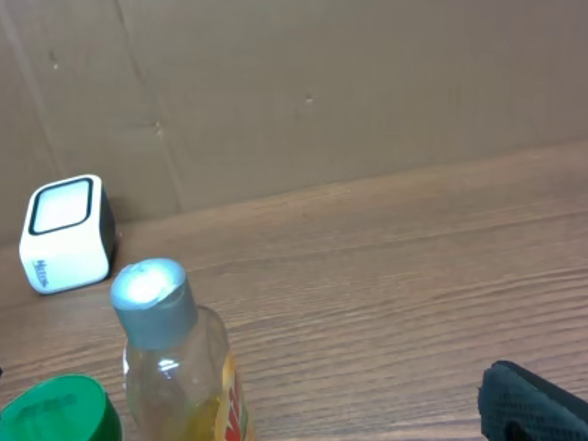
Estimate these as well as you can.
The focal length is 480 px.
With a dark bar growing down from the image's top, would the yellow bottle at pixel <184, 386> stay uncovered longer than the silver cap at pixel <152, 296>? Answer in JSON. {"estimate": "yes"}
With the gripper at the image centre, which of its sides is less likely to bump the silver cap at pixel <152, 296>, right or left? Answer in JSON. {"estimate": "right"}
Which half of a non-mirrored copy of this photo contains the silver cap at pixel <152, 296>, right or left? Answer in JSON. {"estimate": "left"}
